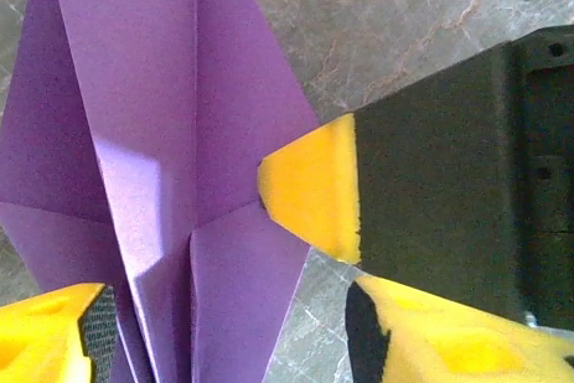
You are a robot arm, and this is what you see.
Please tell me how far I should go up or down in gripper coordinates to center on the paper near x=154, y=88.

up 2.1 centimeters

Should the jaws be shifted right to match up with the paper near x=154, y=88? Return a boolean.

false

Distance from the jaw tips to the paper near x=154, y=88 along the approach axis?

6.0 centimeters

